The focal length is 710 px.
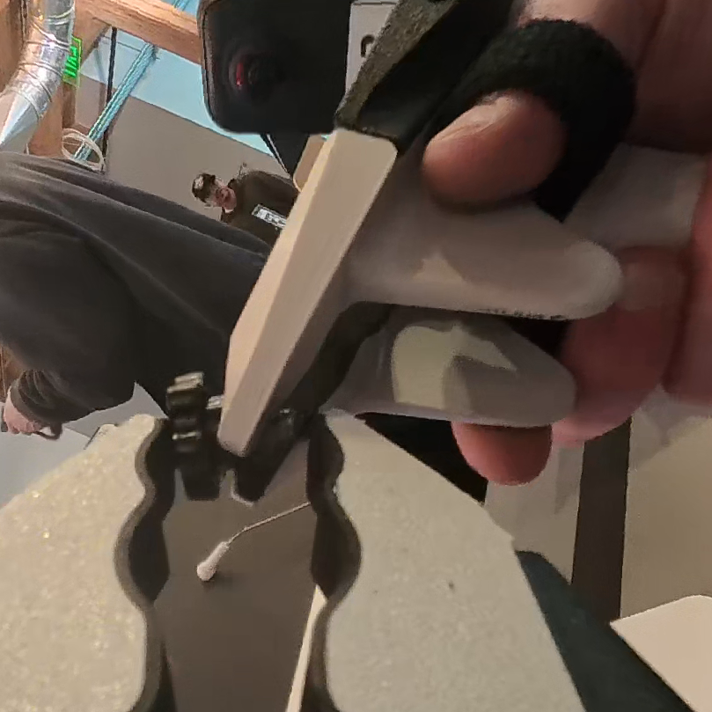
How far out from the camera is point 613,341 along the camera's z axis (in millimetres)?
166

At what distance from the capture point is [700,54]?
0.18m

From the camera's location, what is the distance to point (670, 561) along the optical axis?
0.40 m

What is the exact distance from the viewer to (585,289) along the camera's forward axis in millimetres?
137

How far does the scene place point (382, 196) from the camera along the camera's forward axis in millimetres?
139

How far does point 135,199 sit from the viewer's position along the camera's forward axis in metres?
1.25

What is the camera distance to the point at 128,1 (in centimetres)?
455.3

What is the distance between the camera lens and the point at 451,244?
0.14 metres
